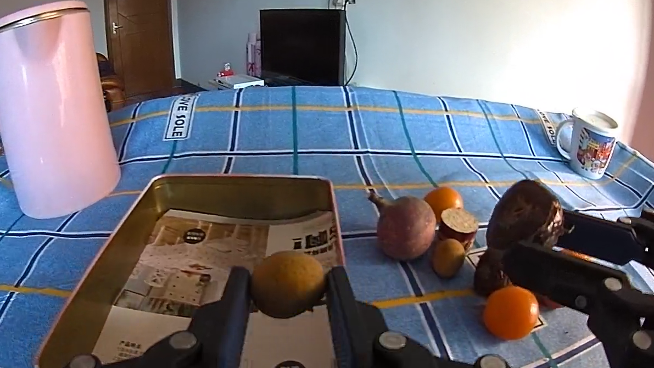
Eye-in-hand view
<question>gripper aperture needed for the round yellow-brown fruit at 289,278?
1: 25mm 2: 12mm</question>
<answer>1: 25mm</answer>
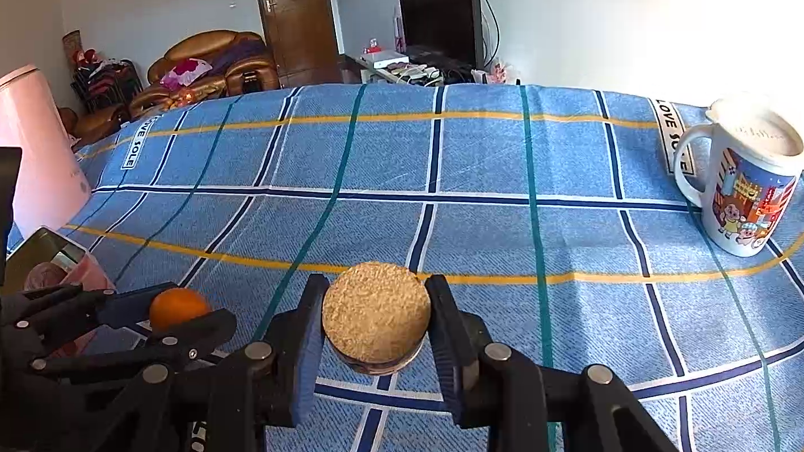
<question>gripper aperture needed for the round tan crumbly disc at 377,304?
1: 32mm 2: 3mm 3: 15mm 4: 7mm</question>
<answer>1: 32mm</answer>
